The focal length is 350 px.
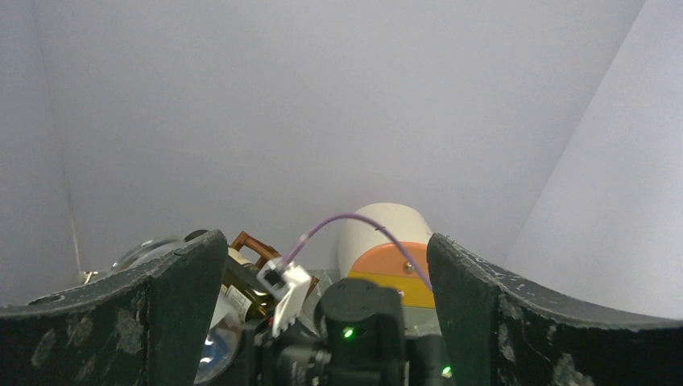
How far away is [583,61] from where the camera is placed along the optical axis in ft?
2.734

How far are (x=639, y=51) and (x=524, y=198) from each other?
1.413 ft

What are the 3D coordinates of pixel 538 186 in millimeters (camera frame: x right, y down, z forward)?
(568, -26, 991)

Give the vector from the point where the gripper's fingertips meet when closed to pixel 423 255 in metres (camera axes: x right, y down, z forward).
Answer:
(0.172, 0.103, 0.546)

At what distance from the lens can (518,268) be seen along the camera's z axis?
3.587 feet

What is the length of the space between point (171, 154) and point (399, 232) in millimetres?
500

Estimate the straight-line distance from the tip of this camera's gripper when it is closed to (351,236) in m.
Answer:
0.640

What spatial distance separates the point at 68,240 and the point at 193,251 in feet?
2.599

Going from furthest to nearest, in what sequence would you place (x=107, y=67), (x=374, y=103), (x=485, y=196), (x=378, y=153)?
(x=485, y=196)
(x=378, y=153)
(x=374, y=103)
(x=107, y=67)

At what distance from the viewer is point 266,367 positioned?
0.335 m

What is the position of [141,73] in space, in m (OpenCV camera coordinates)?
(-0.369, -0.226, 0.639)

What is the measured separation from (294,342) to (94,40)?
62.0 centimetres

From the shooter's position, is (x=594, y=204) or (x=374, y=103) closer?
(x=374, y=103)

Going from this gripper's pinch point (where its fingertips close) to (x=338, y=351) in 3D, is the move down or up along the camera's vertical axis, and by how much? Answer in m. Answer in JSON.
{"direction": "down", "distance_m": 0.119}

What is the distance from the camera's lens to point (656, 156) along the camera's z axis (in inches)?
29.91

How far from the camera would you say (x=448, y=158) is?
87.9 cm

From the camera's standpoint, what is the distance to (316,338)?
36.1cm

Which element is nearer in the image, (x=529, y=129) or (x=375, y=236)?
(x=375, y=236)

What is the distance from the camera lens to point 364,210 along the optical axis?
82.1 cm

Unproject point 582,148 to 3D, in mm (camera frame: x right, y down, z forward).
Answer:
(644, -125, 915)

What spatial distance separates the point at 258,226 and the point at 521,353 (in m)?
0.812

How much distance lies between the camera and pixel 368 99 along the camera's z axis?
2.496 ft

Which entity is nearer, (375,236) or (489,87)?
(375,236)

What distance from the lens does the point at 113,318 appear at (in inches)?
2.82

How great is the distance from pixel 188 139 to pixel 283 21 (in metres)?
0.302

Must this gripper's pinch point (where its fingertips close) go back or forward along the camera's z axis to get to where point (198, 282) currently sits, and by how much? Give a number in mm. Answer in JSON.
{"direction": "back", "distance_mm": 34}

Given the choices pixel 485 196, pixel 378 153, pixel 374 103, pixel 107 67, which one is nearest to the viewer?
pixel 107 67
